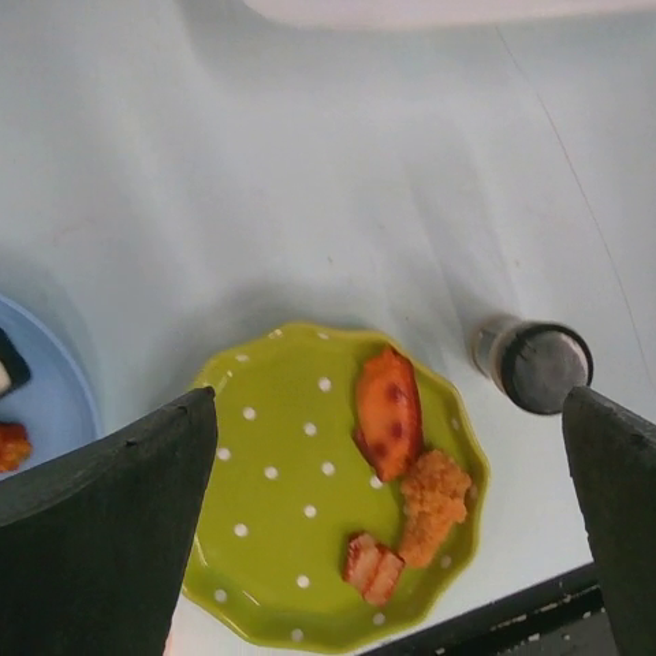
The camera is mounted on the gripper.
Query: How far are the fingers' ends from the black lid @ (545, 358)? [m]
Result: 0.126 meters
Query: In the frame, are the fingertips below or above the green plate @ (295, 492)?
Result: Above
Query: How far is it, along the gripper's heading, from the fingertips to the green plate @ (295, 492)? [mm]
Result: 71 millimeters
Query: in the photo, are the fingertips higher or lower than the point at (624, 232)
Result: Lower
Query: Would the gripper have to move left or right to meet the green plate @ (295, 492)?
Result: Left
